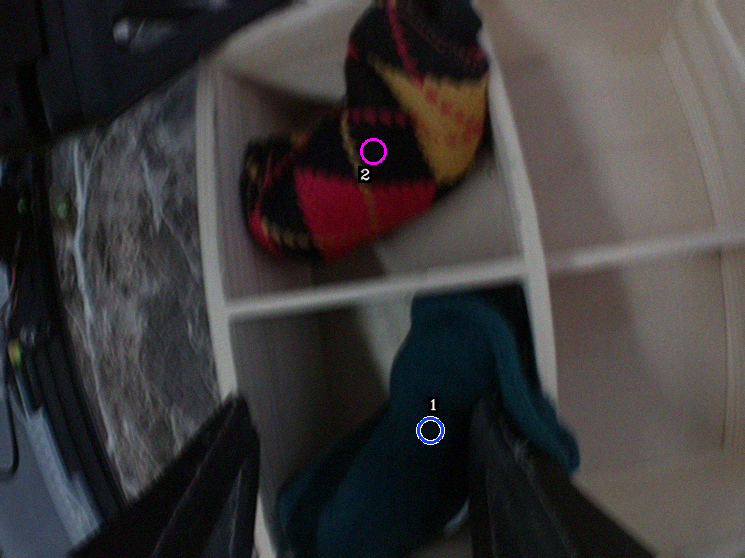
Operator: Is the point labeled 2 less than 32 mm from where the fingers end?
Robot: No.
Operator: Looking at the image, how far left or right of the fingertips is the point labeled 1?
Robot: Something like 14 mm right.
